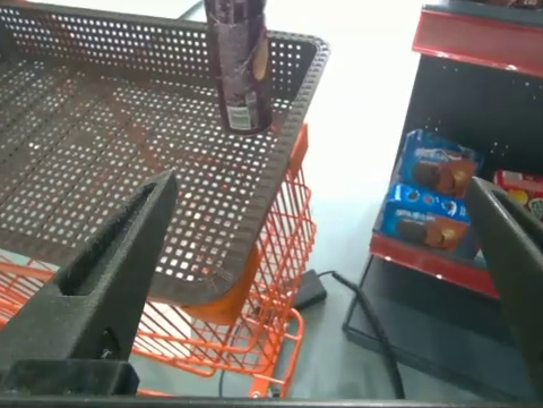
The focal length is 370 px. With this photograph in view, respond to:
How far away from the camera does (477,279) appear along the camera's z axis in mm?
602

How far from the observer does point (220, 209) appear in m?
0.39

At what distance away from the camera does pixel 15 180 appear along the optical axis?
0.43 metres

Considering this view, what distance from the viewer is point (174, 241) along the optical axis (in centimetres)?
36.2

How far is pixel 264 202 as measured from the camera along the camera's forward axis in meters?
0.30

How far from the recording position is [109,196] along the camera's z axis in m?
0.41

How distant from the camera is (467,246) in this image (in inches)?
23.99

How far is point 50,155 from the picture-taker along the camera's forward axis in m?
0.45
